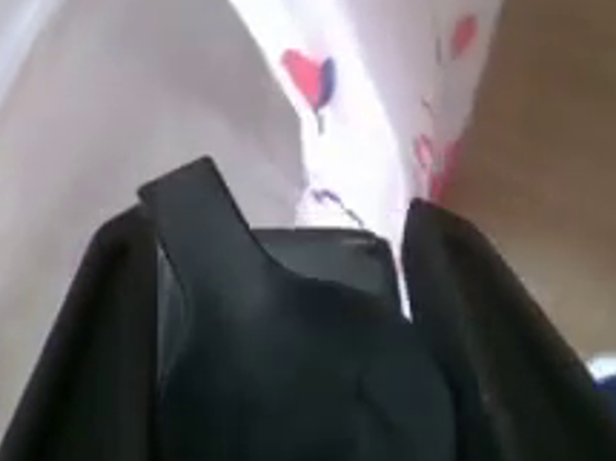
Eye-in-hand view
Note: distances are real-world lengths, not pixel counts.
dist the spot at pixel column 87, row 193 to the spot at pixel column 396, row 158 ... 17.8 cm.
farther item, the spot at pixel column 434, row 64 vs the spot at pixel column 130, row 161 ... The spot at pixel column 130, row 161.
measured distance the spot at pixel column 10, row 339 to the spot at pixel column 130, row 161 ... 9.7 cm.
